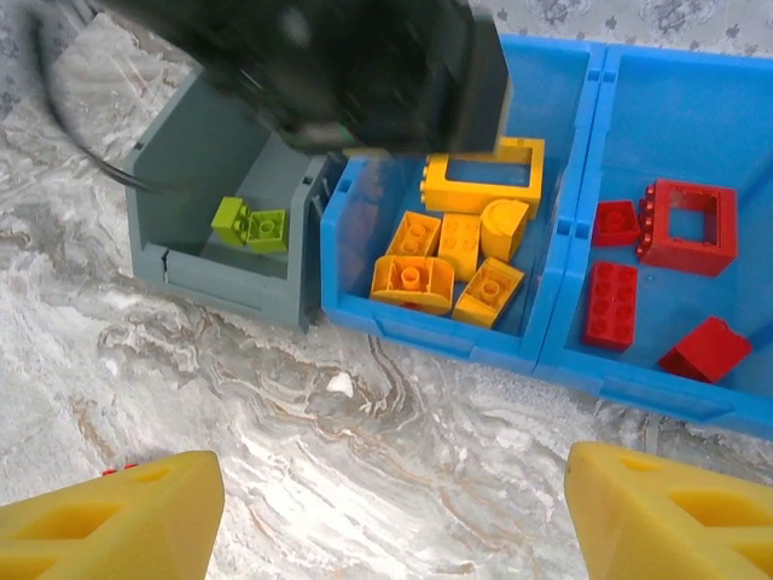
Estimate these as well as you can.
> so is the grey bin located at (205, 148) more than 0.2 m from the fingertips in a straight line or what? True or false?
True
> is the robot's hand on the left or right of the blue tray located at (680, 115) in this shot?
Left
